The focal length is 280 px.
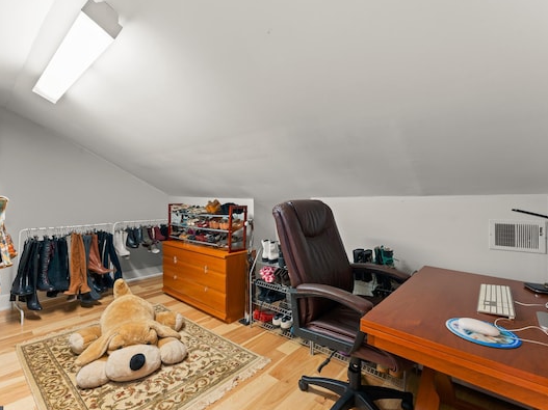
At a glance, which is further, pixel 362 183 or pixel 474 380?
pixel 362 183

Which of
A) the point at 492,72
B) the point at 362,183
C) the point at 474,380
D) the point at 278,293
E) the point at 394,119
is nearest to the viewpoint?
the point at 474,380

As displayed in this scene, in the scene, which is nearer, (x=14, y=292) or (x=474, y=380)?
(x=474, y=380)

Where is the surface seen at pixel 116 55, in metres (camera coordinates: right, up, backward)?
(-0.89, 0.85, -1.57)

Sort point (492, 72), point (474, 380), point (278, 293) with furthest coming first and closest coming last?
point (278, 293)
point (492, 72)
point (474, 380)

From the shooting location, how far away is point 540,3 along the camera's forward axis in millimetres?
866

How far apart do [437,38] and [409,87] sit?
241mm

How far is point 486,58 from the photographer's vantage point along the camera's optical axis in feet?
3.47

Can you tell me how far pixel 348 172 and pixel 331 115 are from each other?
62 cm

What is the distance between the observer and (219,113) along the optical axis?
1800 mm

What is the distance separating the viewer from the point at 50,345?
214cm

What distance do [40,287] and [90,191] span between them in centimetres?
127

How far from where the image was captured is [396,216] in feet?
7.20

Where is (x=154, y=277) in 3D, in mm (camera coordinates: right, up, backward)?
(-1730, -1048, -3958)

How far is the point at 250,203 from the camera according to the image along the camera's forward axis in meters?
3.13

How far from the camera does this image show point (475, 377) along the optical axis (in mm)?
845

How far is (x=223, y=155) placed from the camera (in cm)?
235

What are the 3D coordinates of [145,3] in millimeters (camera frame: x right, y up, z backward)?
(-559, 871, -1198)

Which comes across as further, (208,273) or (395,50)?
(208,273)

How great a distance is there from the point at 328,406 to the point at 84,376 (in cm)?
148

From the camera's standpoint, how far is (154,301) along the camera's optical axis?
3.07 meters

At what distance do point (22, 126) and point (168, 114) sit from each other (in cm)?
216

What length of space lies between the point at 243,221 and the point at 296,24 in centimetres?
203
